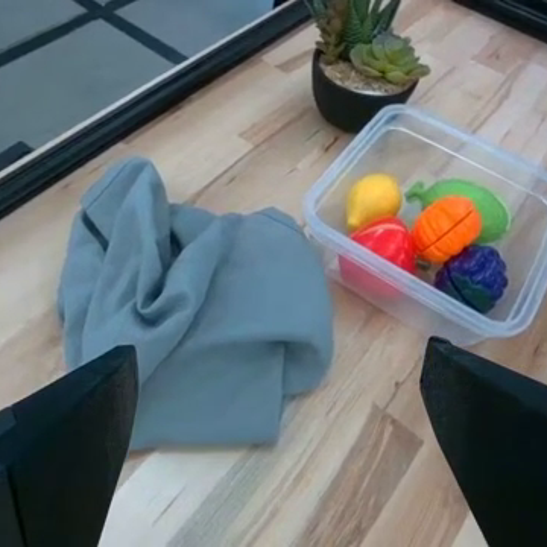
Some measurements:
**For someone standing behind the camera and looking the same way, is the orange toy pumpkin to their left or right?**
Right.

**To drag the orange toy pumpkin toward the middle of the image, which side of it do you hold, left or right?**
Left.

